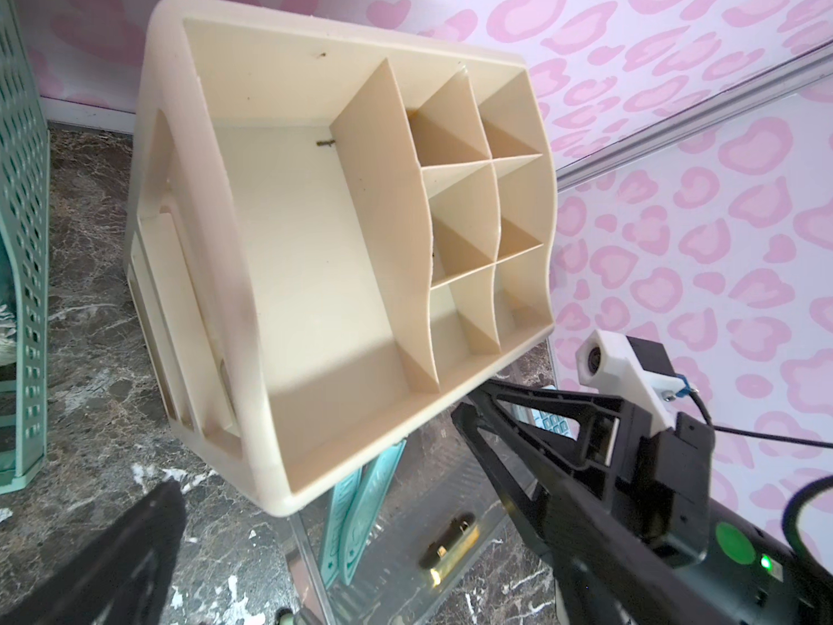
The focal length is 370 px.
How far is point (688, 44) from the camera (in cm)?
42.4
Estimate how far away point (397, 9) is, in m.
0.319
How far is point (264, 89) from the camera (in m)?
0.152
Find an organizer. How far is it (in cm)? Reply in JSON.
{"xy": [341, 233], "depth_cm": 19.3}
